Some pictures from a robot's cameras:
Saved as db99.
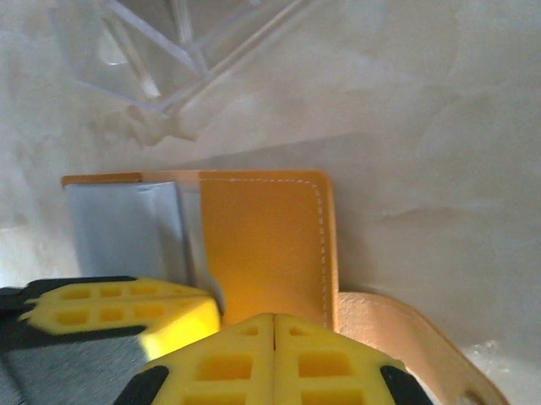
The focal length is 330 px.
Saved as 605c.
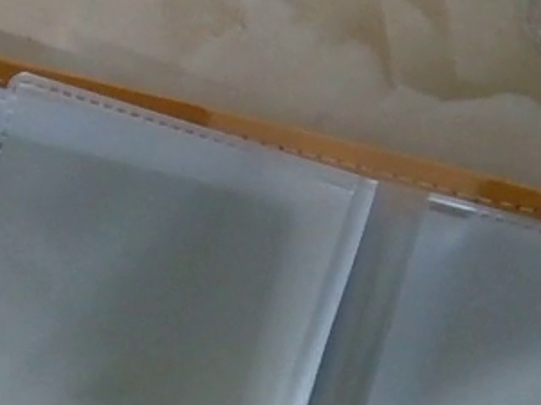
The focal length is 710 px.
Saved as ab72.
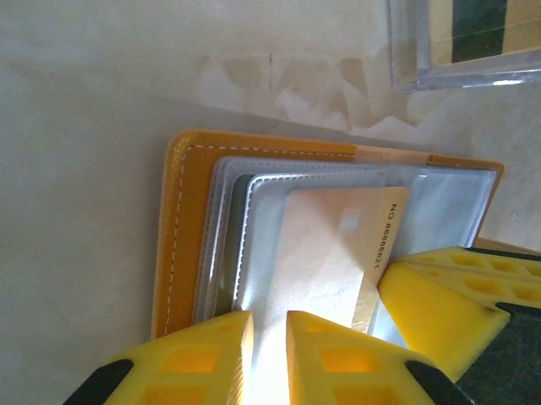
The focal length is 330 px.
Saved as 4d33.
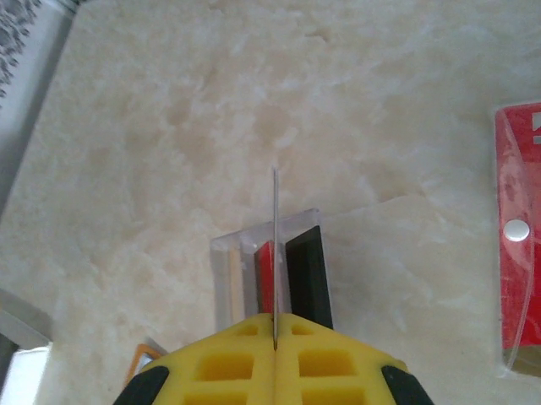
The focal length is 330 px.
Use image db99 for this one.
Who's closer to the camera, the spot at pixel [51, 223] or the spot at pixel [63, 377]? the spot at pixel [63, 377]
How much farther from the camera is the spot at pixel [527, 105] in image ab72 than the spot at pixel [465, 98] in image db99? 8.4 centimetres
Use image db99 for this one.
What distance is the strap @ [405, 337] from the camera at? ~10.1 centimetres
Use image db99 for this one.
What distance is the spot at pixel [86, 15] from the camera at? ~16.0 centimetres
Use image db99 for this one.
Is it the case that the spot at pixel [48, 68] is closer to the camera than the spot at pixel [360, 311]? no
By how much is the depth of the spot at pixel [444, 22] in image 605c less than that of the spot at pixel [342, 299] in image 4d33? 13.2 centimetres
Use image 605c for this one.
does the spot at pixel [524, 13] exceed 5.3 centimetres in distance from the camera yes
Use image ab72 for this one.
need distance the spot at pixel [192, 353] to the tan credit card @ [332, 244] ~5.1 centimetres
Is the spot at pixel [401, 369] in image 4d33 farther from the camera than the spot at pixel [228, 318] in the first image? no
